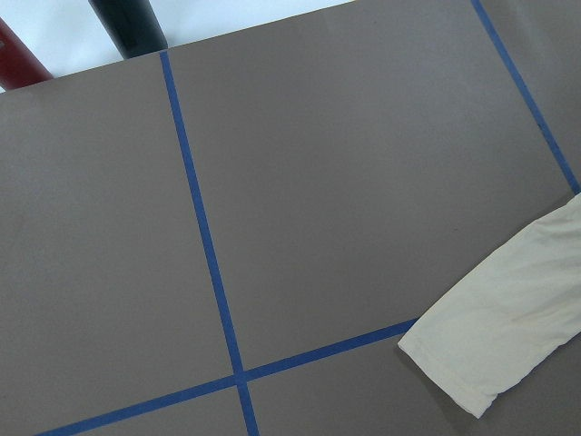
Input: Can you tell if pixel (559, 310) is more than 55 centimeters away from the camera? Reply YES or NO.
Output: NO
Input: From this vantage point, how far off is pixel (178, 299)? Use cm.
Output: 43.4 centimeters
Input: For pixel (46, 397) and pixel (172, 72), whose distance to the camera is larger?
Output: Pixel (172, 72)
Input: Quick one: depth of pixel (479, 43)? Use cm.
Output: 51.6 centimeters
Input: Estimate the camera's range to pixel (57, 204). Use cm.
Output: 46.8 centimeters
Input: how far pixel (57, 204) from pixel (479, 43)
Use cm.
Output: 53.1 centimeters
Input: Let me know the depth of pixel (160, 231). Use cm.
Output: 45.6 centimeters
